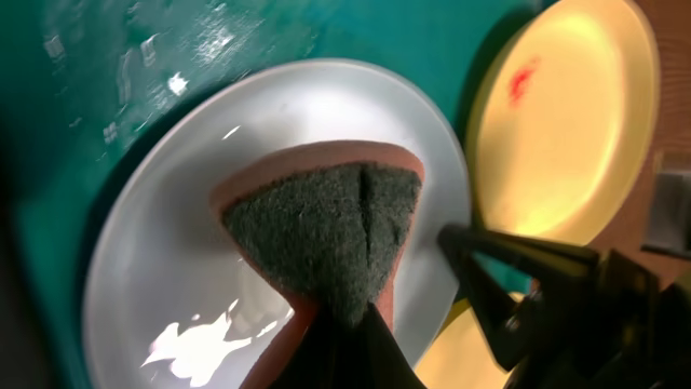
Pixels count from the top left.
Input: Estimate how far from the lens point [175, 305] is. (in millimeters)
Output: 140 millimeters.
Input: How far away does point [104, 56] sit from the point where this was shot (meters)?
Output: 0.110 meters.
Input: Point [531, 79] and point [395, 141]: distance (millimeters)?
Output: 124 millimeters.
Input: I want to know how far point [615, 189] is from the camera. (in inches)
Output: 12.1 inches.
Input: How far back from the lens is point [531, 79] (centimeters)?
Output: 23.5 centimeters.
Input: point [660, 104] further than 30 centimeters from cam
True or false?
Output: True.
